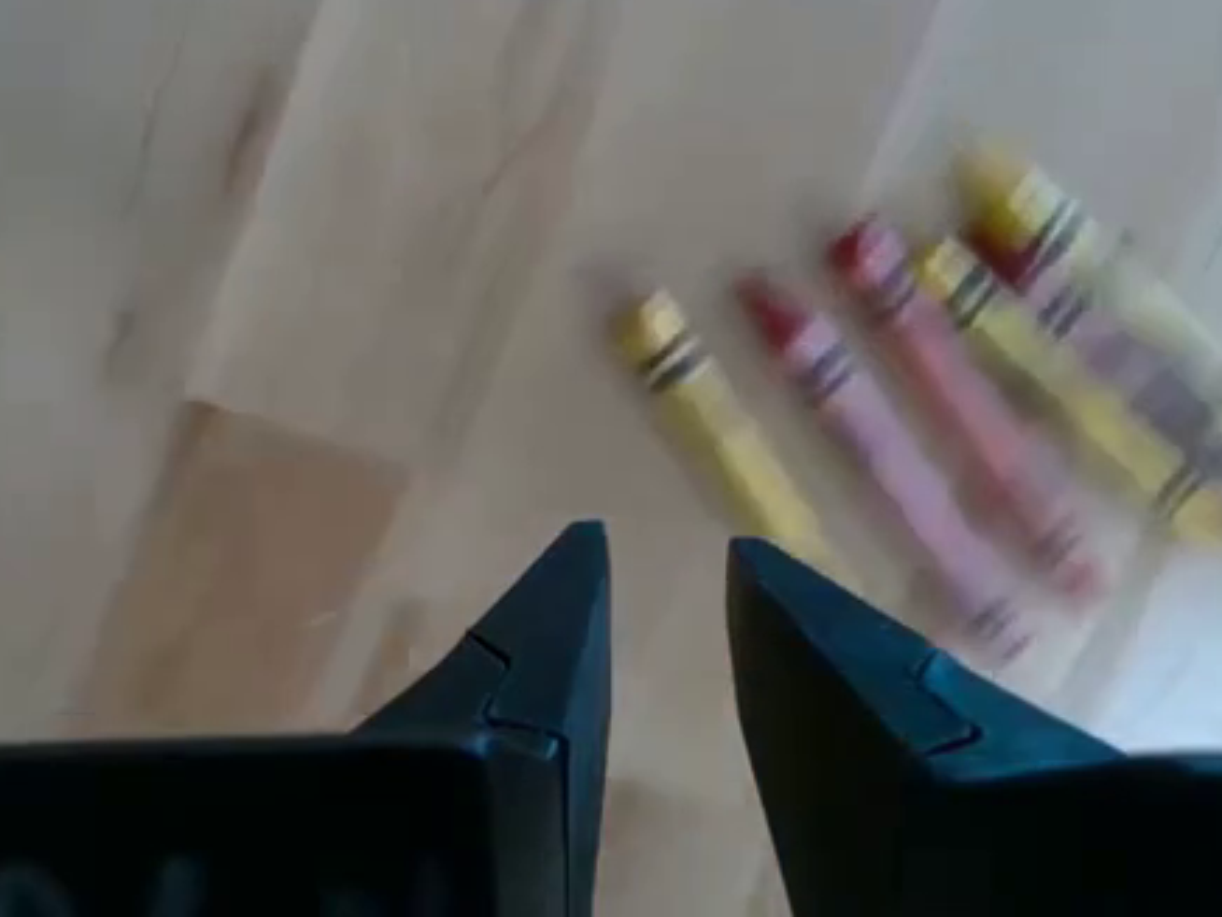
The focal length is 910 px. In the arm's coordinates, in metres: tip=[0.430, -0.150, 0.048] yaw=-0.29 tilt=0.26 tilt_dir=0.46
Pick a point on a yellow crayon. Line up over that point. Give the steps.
Yellow crayon: pixel (710, 424)
Where the gripper would land: (609, 465)
Error right in the image ≈ 0.018 m
Error up in the image ≈ 0.006 m
Image right, in the arm's axes = (cos(yaw), sin(yaw)) = (cos(-0.29), sin(-0.29)) = (0.958, -0.286)
Image up, in the arm's axes = (-sin(yaw), cos(yaw)) = (0.286, 0.958)
Move = error right * image right + error up * image up = 0.018 * (0.958, -0.286) + 0.006 * (0.286, 0.958) = (0.019, 0.001) m
Target = tip + move = (0.430, -0.150) + (0.019, 0.001) = (0.449, -0.149) m
Distance to move = sqrt(0.019^2 + 0.001^2) = 0.019 m
Lined up before the move (within 0.02 m)? 0.019 < 0.02, so yes
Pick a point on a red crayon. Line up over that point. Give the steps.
Red crayon: pixel (1021, 480)
Where the gripper would land: (609, 465)
Error right in the image ≈ 0.077 m
Error up in the image ≈ -0.005 m
Image right, in the arm's axes = (cos(yaw), sin(yaw)) = (cos(-0.29), sin(-0.29)) = (0.958, -0.286)
Image up, in the arm's axes = (-sin(yaw), cos(yaw)) = (0.286, 0.958)
Move = error right * image right + error up * image up = 0.077 * (0.958, -0.286) + (-0.005) * (0.286, 0.958) = (0.072, -0.027) m
Target = tip + move = (0.430, -0.150) + (0.072, -0.027) = (0.502, -0.177) m
Distance to move = sqrt(0.072^2 + (-0.027)^2) = 0.077 m
Lined up before the move (within 0.02 m)? 0.077 >= 0.02, so no
